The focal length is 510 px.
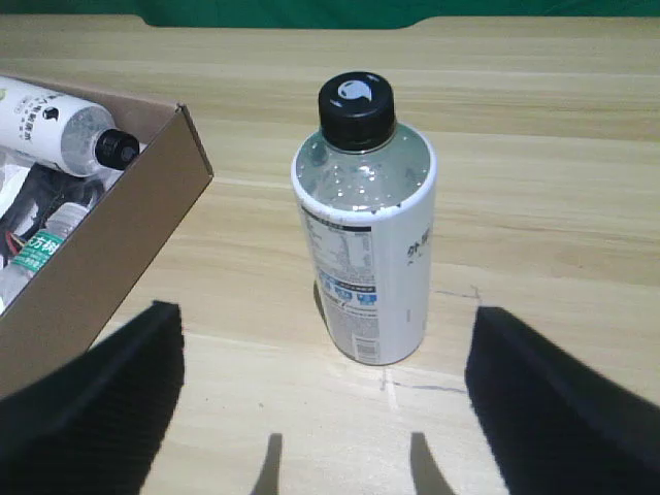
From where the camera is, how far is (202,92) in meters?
0.53

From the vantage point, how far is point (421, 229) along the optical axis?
223 millimetres

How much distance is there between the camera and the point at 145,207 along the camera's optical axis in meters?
0.37

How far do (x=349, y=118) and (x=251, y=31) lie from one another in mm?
460

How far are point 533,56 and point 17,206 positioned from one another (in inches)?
19.02

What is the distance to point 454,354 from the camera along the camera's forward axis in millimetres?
320

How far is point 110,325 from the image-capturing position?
0.36m

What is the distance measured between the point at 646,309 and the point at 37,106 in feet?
1.48

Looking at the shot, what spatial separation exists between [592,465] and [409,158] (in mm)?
153

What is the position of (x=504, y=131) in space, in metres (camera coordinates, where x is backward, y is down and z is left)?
(-0.440, -0.084, -0.152)

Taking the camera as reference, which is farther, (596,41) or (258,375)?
(596,41)

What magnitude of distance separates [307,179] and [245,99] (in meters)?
0.33

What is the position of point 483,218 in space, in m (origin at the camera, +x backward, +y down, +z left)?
(-0.384, -0.008, -0.117)

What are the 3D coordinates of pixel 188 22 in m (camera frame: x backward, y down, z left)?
(-0.634, -0.257, 0.173)

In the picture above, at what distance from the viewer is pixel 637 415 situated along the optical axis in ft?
0.25

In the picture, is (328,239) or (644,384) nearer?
(328,239)

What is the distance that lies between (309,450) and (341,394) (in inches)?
1.45

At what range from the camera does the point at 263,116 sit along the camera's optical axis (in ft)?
1.62

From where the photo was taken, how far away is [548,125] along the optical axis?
0.44 meters

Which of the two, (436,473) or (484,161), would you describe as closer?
(436,473)

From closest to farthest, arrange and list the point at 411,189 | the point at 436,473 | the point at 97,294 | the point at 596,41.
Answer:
the point at 411,189 → the point at 436,473 → the point at 97,294 → the point at 596,41

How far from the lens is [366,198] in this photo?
20.5 centimetres

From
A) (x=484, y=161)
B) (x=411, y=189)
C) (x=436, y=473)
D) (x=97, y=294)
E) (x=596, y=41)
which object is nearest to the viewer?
(x=411, y=189)
